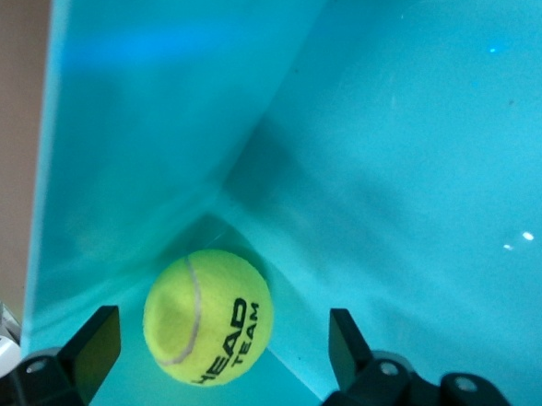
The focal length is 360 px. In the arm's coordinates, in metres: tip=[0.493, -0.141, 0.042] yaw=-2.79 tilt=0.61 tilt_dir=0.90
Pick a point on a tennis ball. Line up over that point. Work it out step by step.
Tennis ball: at (208, 309)
Where the gripper would land: (227, 316)
Error right in the picture ≈ -0.005 m
Error up in the picture ≈ 0.008 m
Picture right, in the arm's axes = (cos(yaw), sin(yaw)) = (cos(-2.79), sin(-2.79)) = (-0.939, -0.344)
Picture up, in the arm's axes = (-sin(yaw), cos(yaw)) = (0.344, -0.939)
Move = error right * picture right + error up * picture up = -0.005 * (-0.939, -0.344) + 0.008 * (0.344, -0.939) = (0.007, -0.006) m
Goal = tip + move = (0.493, -0.141) + (0.007, -0.006) = (0.500, -0.147) m
Length of the move = sqrt(0.007^2 + (-0.006)^2) = 0.009 m
Lined up before the move (within 0.02 m)? 0.009 < 0.02, so yes
